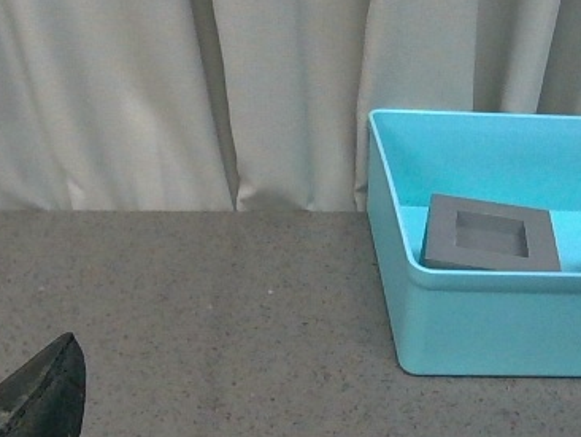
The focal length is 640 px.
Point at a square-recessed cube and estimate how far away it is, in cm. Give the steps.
Location: (470, 234)
Edges: (426, 230), (553, 238)
Size in the image = sqrt((553 - 426)^2 + (238 - 230)^2) = 127 px
Real size: about 9.1 cm
Distance = focal length * real size / size in the image = 640 * 9.1 / 127 = 45.9 cm
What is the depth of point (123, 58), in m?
0.545
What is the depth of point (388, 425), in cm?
41.7
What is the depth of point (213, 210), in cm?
62.8
